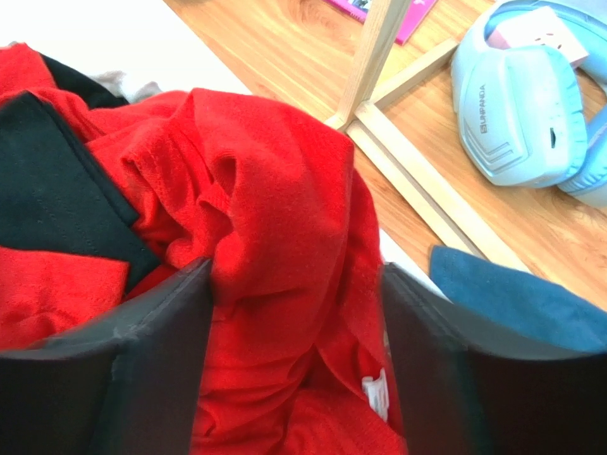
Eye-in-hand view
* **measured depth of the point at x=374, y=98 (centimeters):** 35
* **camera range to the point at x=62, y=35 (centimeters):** 21
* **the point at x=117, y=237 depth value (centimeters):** 16
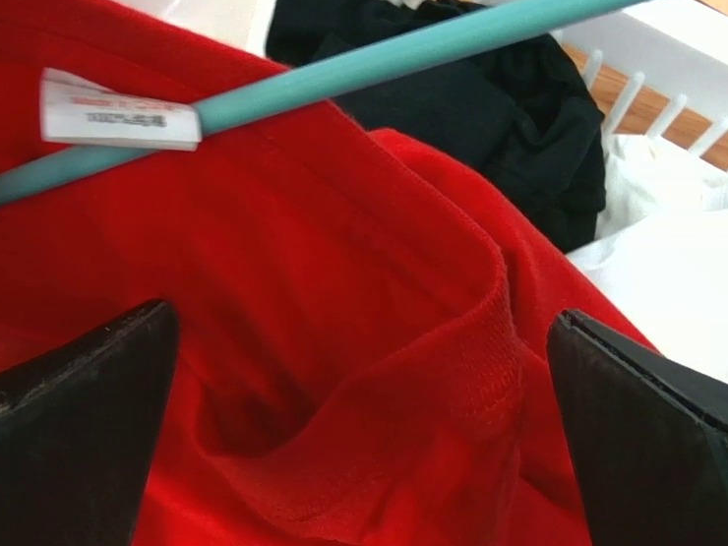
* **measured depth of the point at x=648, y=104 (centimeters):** 29
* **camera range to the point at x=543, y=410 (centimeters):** 17
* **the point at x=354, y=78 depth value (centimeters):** 11
